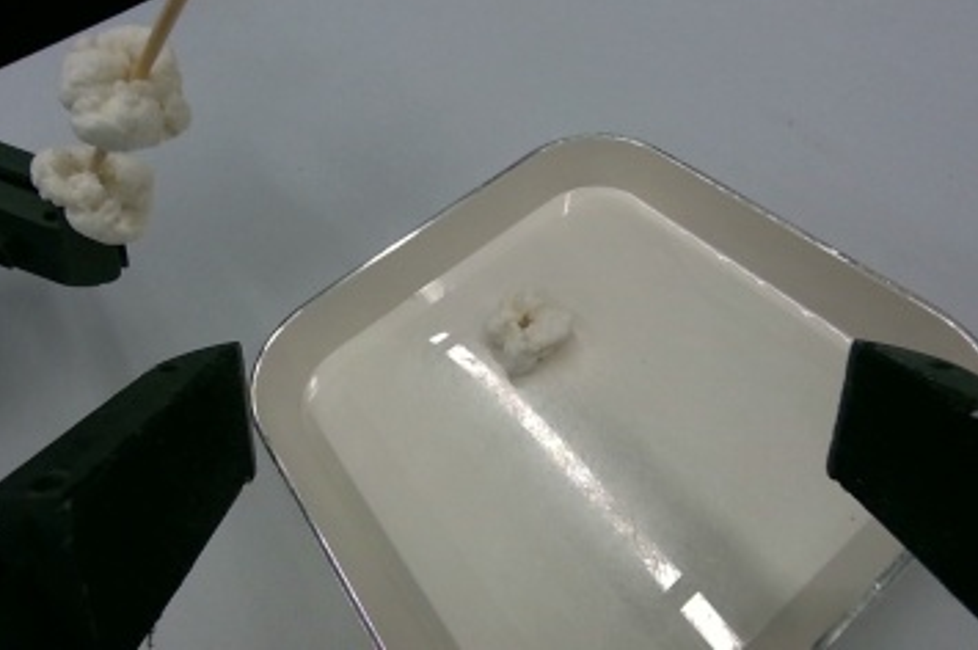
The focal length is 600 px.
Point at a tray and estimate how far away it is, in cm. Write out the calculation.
Pixel: (593, 505)
Edges: (329, 289), (868, 596)
Span in the image = sqrt((868 - 329)**2 + (596 - 289)**2) = 620 px
Physical span ~ 15.8 cm
Distance = focal length * physical span / span in the image = 600 * 15.8 / 620 = 15.3 cm
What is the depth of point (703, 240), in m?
0.19
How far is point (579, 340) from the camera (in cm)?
17.8
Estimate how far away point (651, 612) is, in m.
0.13
